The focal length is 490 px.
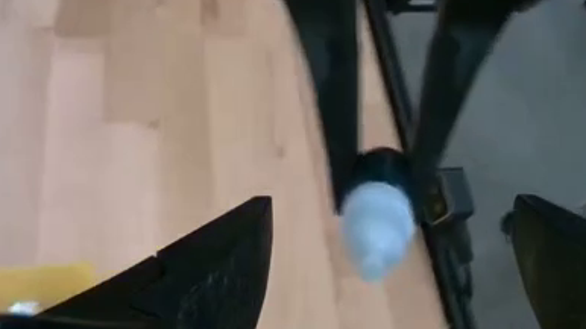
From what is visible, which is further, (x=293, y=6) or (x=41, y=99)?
(x=41, y=99)

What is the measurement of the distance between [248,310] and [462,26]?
85 mm

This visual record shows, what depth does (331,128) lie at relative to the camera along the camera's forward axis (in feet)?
0.453

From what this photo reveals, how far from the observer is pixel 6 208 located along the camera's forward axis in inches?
17.24

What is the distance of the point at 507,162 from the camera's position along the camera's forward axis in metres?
1.437

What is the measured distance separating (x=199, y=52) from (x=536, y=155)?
127.2 cm

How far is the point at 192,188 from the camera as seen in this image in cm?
46.3

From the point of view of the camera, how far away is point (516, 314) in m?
1.242

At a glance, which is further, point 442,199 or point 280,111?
point 280,111

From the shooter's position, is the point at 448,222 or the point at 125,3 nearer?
the point at 448,222

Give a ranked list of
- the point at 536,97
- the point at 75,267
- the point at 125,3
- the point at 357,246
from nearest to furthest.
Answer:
1. the point at 357,246
2. the point at 75,267
3. the point at 125,3
4. the point at 536,97

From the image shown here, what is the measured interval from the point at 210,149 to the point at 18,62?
0.662 feet

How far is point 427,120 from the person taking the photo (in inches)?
5.28

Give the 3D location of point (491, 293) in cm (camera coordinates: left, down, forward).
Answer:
(-52.1, 34.0, 125.8)

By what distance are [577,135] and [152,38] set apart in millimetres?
1471

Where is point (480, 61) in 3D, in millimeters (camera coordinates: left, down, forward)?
(-50, -27, 125)

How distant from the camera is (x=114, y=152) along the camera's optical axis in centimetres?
46.9

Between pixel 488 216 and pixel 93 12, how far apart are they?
116.0 centimetres

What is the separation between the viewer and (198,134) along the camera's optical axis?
48.7cm

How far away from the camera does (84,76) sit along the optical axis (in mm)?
499

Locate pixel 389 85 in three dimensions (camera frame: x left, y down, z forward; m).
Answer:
(-0.109, -0.089, 0.542)

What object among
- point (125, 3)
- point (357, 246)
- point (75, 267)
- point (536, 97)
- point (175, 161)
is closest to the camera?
point (357, 246)

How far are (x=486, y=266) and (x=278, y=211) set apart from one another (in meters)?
1.007
